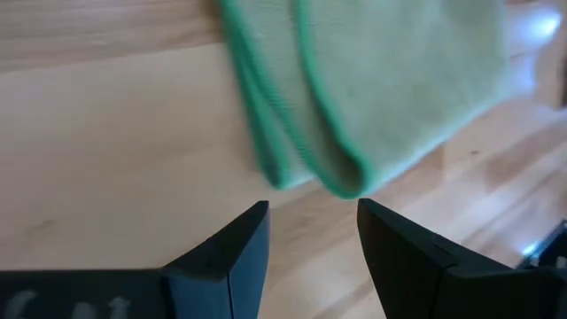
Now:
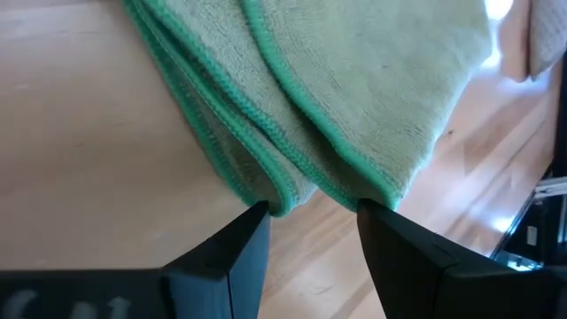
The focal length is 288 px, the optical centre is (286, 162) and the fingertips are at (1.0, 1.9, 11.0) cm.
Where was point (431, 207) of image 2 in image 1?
[450, 219]
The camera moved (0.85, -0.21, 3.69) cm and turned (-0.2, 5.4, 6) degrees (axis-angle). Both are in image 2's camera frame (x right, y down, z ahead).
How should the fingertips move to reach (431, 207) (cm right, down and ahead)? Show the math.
Match in image 1: (450, 219)
Lens distortion: small
With the camera's turn undone = (450, 219) rotated by (0.2, -5.4, -6) degrees = (420, 200)
Shift in x = 420 - 431 = -11 px
Pixels from centre = 420 - 286 = 134 px
Depth = (focal length * move right - pixels from centre * move ahead) / shift = (288 * 0.85 - 134 * 3.69) / (-11) = (244.8 - 494.46) / (-11) = -249.66 / (-11) = 22.7 cm
Right of the camera = (x - centre x) * depth / focal length = (431 - 286) * 22.7 / 288 = 11.4 cm
Down from the camera = (y - centre y) * depth / focal length = (207 - 162) * 22.7 / 288 = 3.5 cm
From the fingertips = (right, down, depth) - fingertips = (11.4, 3.5, 22.7) - (1.0, 1.9, 11.0) = (10.4, 1.6, 11.7) cm
If I closed now, would that point be between the fingertips? no
